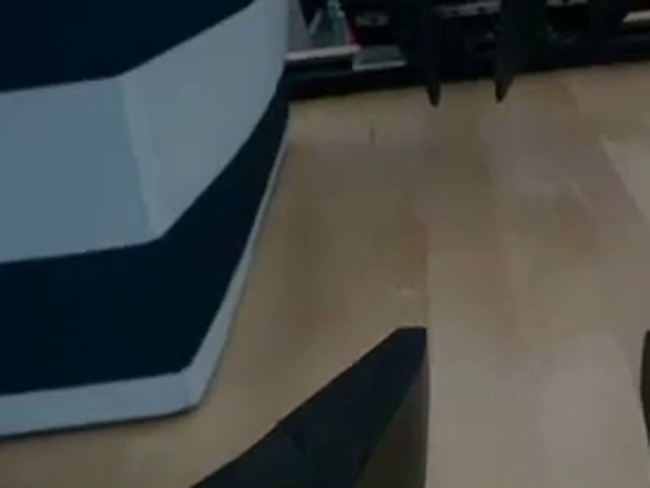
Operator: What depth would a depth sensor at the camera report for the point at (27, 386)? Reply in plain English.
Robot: About 326 millimetres.
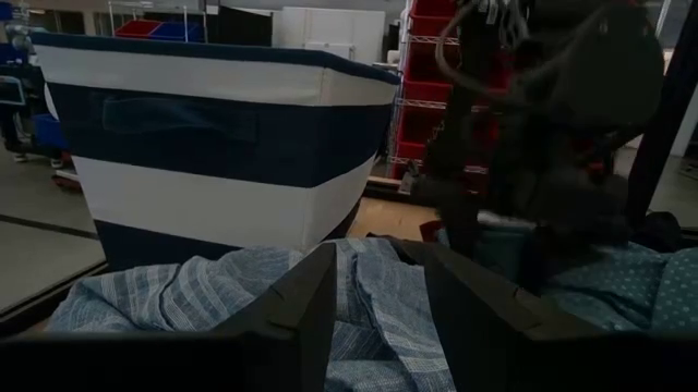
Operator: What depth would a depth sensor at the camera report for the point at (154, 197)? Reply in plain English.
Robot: About 318 millimetres.
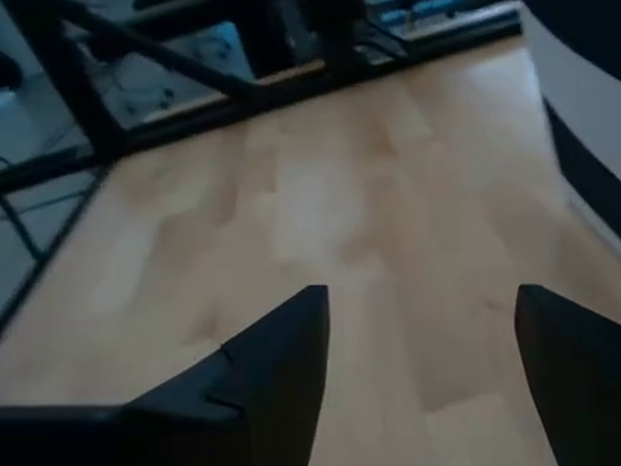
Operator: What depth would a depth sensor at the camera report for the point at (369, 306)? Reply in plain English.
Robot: About 350 millimetres.
